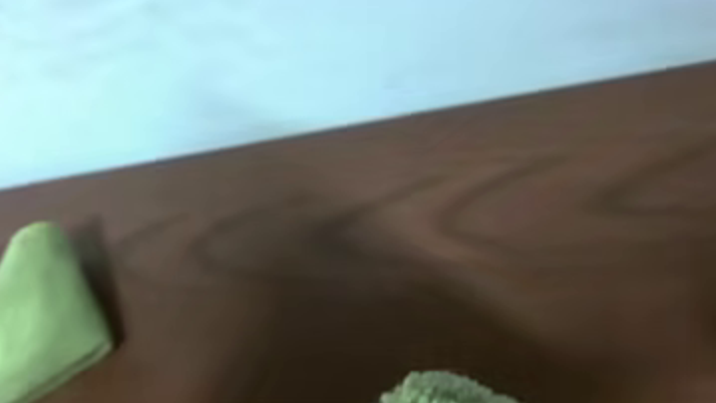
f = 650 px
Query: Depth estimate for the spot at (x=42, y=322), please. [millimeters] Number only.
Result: 488
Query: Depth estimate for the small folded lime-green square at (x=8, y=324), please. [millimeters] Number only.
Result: 501
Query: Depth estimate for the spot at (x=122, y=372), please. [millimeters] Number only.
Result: 476
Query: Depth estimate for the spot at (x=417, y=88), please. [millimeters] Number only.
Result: 500
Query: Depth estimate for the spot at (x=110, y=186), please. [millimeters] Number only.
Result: 611
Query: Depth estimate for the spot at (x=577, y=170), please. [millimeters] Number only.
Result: 418
